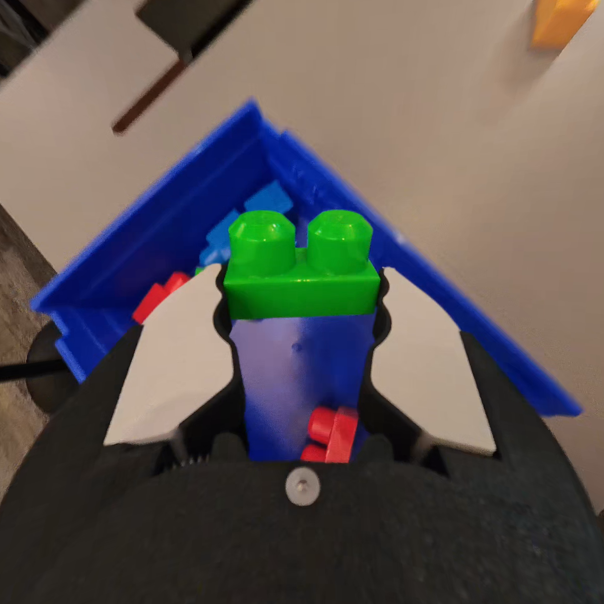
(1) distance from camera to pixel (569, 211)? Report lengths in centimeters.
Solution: about 25.9cm
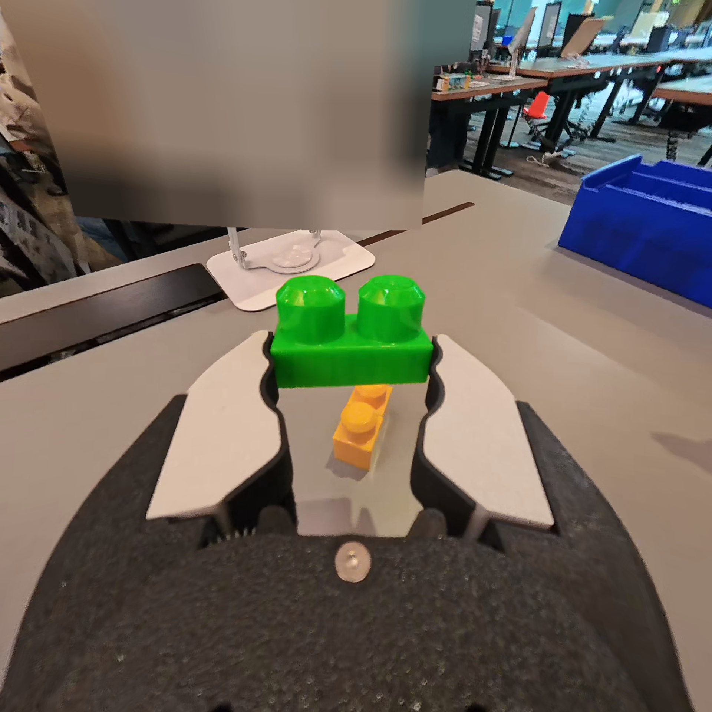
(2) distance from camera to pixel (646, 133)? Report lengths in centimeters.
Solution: about 403.8cm
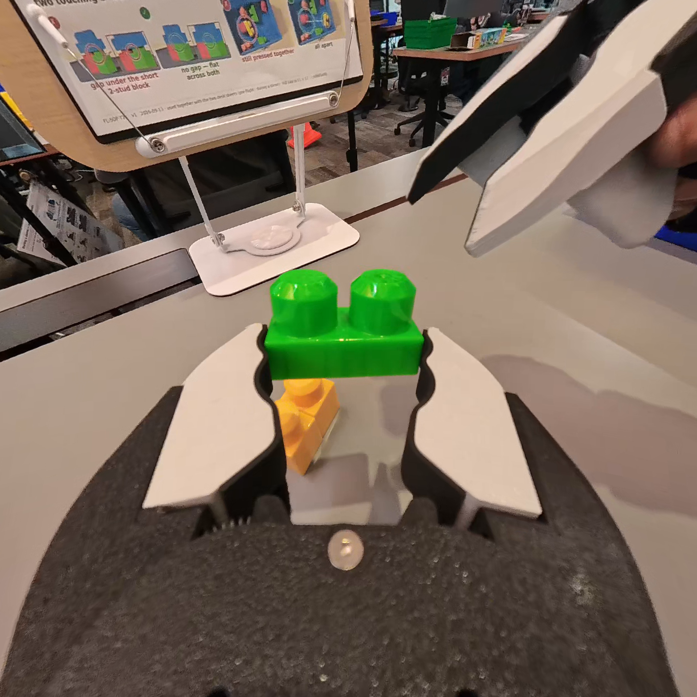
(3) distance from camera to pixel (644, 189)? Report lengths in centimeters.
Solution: about 9.6cm
